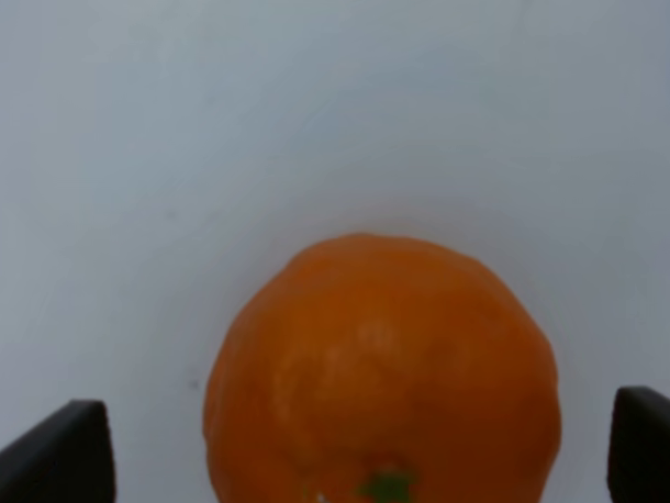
What's the depth to the surface at (364, 190)? A rough figure will do. Write numbers in words.
Sixteen centimetres.
In this image, is the surface at (375, 91) over 7 centimetres away from the camera? Answer yes or no.
Yes.
I'd like to know the distance between the surface at (180, 17) and the surface at (364, 190). A rough figure will do. Write numbers in words.
Six centimetres.
How far is the surface at (241, 353) from me, looking through this camera? A rough figure will do. Write numbers in words.
Thirteen centimetres.
Check: the surface at (614, 203) nearer than 7 centimetres to camera? Answer yes or no.
No.
Could you estimate how far the surface at (180, 17) is from the camera? A rough figure will do. Write numbers in words.
Fifteen centimetres.
Checking: how far is the surface at (375, 91) from the surface at (215, 111)? A rough figure will do. Write numbers in words.
Four centimetres.
